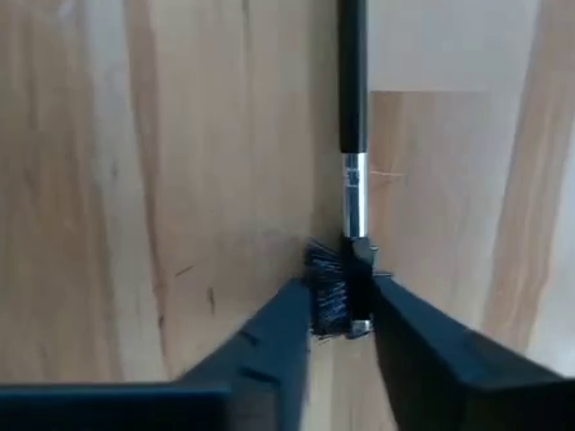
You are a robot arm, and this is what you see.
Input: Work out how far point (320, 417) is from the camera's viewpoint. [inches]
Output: I'd say 4.1 in.
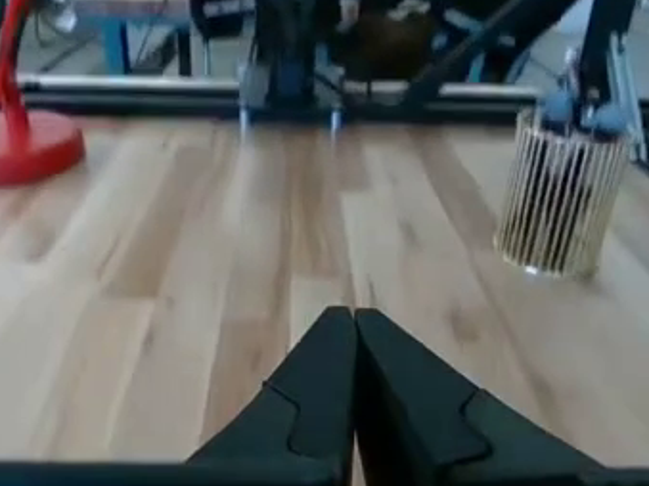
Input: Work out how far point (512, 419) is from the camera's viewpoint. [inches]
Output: I'd say 2.7 in.
